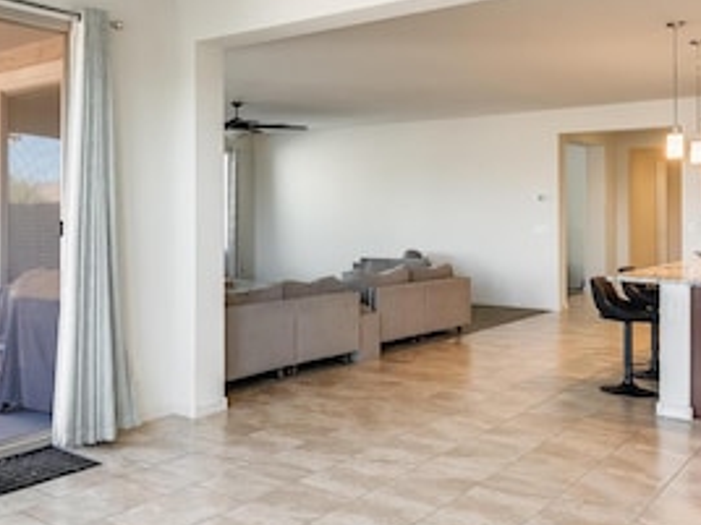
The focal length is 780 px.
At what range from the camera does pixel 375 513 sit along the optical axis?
3637 mm

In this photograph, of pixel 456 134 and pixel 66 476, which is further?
pixel 456 134

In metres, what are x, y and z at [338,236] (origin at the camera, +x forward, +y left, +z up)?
(12.34, 0.26, 0.42)

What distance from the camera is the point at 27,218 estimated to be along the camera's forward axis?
433 centimetres

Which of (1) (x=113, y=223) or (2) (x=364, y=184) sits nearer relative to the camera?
(1) (x=113, y=223)

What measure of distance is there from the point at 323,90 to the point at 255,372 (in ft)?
12.9

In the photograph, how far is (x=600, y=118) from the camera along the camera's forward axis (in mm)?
10308

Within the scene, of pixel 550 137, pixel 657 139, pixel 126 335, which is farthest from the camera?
pixel 657 139

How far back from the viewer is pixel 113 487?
3730 mm

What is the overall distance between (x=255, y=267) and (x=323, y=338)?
678 cm

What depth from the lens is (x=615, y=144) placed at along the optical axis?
1303 cm

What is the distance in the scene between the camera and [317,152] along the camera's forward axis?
12.5 metres

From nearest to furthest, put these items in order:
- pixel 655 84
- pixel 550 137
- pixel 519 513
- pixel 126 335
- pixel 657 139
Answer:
pixel 519 513
pixel 126 335
pixel 655 84
pixel 550 137
pixel 657 139

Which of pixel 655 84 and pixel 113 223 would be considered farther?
pixel 655 84

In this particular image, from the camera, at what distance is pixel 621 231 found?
1337 cm

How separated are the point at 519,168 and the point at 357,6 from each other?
7.00m

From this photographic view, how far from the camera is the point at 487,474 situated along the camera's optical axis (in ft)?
14.0

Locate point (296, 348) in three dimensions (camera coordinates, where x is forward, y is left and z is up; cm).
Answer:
(637, 47, -69)

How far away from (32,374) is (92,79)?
187cm

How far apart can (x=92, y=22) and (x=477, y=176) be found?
7.67 metres

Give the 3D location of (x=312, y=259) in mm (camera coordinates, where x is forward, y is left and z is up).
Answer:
(12617, 676, 58)

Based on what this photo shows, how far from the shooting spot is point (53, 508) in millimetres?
3418

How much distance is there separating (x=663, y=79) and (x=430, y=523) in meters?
6.46
